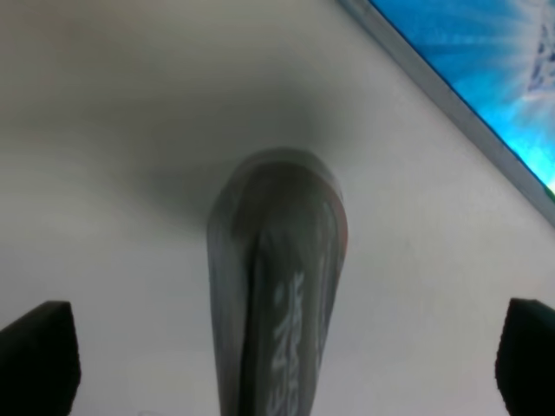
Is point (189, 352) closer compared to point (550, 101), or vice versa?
point (550, 101)

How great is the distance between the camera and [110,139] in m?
0.204

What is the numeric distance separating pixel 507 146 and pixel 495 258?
0.070 metres

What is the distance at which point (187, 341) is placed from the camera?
23.1cm

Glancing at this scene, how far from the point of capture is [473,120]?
0.159 metres

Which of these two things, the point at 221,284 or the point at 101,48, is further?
the point at 221,284

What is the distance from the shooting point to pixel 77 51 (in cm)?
19.4

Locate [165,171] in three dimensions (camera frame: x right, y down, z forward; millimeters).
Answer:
(-44, -16, 207)

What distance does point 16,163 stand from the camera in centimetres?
20.9

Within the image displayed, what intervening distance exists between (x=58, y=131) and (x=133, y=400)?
12.6 cm

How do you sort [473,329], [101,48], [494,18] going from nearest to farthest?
[494,18]
[101,48]
[473,329]

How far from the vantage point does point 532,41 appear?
0.477 ft

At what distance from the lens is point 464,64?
0.148m

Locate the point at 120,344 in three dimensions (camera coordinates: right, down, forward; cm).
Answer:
(-6.9, 5.9, 23.4)

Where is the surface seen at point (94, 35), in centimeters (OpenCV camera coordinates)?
(-6.6, -6.4, 19.2)

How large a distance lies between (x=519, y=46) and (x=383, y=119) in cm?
5.7

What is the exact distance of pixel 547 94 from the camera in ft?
0.489

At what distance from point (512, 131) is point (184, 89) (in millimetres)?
114

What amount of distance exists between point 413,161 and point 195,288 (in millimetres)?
103

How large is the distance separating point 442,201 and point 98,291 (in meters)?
0.148

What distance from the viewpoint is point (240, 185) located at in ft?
0.677

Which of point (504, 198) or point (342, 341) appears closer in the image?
point (504, 198)

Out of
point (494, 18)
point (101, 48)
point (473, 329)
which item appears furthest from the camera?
point (473, 329)
